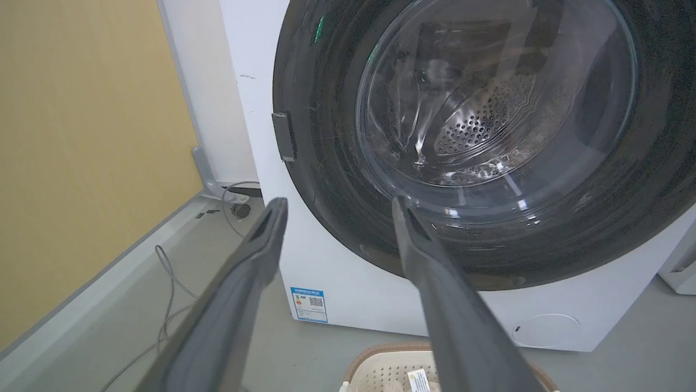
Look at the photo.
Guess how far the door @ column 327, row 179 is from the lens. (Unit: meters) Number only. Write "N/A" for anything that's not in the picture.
0.356
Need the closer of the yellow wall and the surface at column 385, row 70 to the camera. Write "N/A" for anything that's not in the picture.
surface at column 385, row 70
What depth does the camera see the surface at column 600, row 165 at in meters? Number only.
0.314
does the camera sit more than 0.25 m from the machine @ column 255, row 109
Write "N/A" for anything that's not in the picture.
yes
